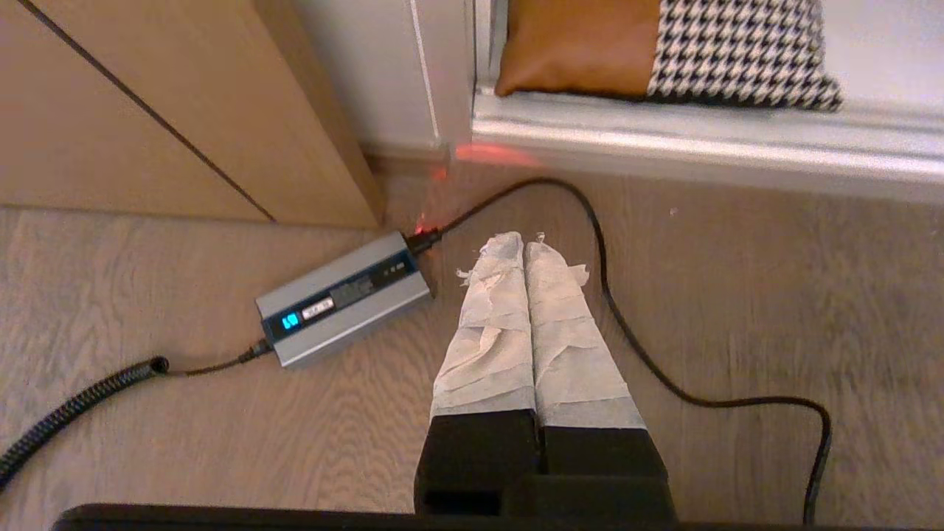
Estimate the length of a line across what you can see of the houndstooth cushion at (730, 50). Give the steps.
Actual span ≈ 21.1 cm
Opposite edges: (656, 46), (823, 55)
Span in the image = sqrt((823 - 656)^2 + (55 - 46)^2) = 167 px
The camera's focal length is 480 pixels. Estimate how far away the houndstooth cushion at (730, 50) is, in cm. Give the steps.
Distance from the camera = focal length * actual span / span in the image = 480 * 21.1 / 167 = 60.6 cm
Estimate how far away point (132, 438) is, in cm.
64.3
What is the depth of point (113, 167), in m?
0.56
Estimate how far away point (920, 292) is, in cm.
67.4
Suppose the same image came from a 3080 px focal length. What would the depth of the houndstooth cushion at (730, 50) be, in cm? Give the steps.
Distance from the camera = focal length * actual span / span in the image = 3080 * 21.1 / 167 = 389.1 cm
